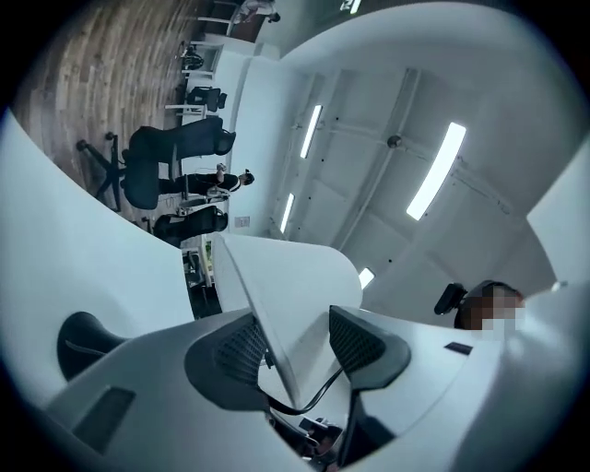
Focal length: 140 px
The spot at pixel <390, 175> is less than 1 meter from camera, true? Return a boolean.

false

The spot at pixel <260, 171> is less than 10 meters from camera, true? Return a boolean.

true

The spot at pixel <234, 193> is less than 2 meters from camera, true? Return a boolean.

false

